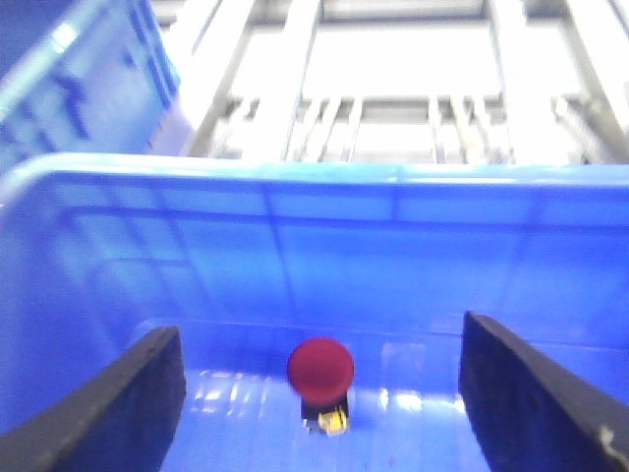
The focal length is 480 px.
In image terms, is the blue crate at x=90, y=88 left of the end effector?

Yes.

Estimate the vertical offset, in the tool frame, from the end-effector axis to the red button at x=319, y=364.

Down 10.0 cm.

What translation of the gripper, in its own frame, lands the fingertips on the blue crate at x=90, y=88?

Left 19.1 cm, up 3.5 cm and forward 32.6 cm.

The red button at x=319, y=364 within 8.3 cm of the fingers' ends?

No.

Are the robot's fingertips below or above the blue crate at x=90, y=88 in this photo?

Below.

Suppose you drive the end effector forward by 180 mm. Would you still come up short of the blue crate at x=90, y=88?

Yes.

